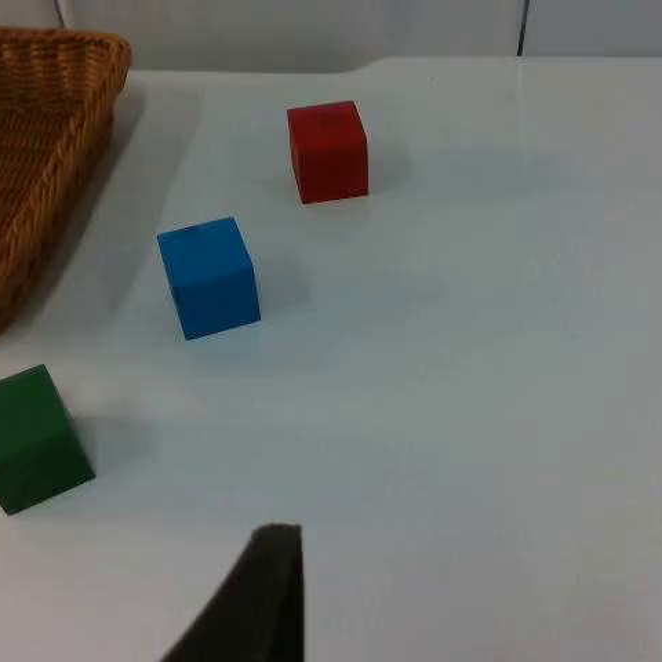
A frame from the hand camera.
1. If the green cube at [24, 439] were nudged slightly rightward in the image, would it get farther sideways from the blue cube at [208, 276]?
no
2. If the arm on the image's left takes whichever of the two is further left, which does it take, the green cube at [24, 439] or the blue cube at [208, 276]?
the green cube
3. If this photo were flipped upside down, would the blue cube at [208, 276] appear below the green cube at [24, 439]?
yes
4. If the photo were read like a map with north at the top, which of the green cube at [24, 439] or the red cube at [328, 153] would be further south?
the green cube
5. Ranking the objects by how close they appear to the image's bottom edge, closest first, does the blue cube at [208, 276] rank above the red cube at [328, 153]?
yes
